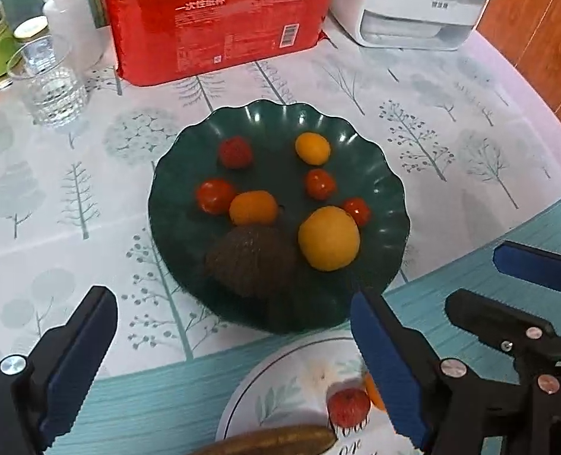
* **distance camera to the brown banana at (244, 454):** 22.2cm
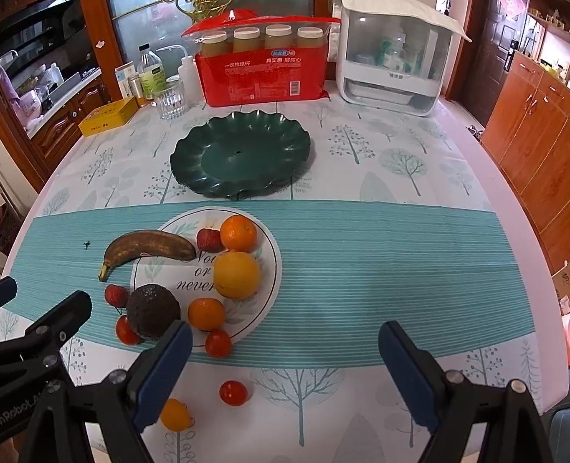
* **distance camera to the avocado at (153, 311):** 22.5cm
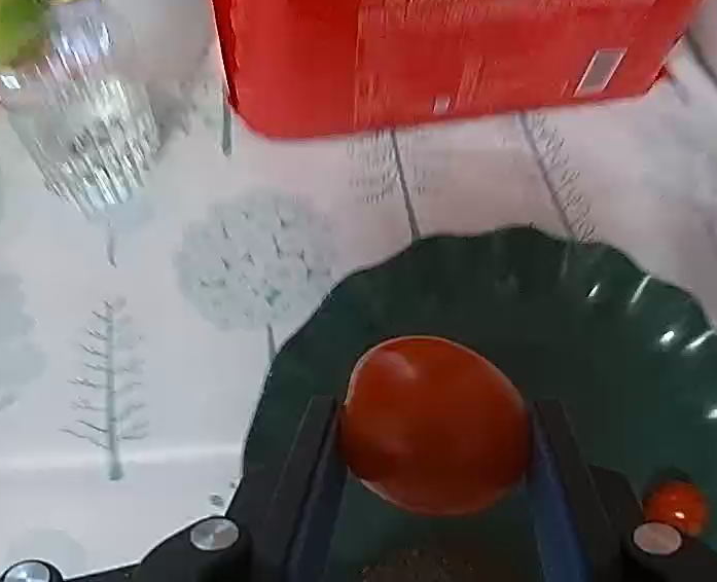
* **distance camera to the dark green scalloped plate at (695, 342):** 28.1cm
